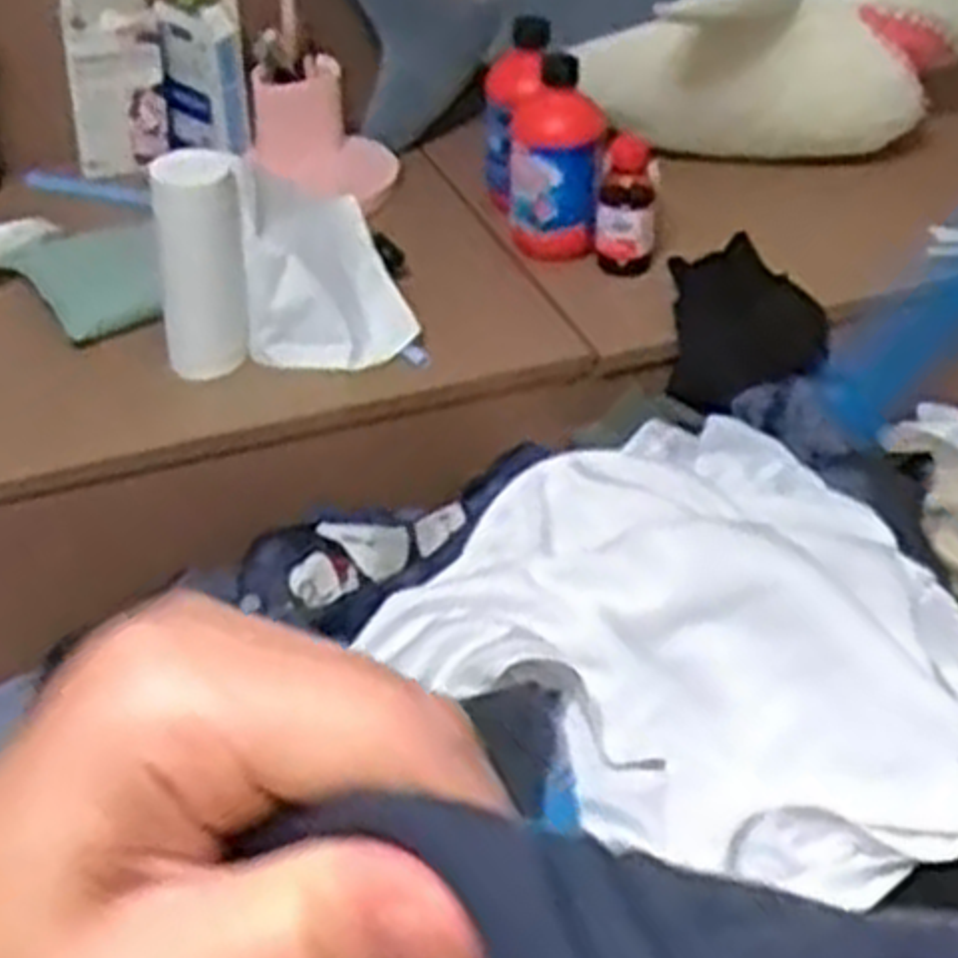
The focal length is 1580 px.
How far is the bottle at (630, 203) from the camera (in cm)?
124.5
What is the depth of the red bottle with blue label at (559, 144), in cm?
125.4
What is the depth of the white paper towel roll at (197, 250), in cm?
114.3
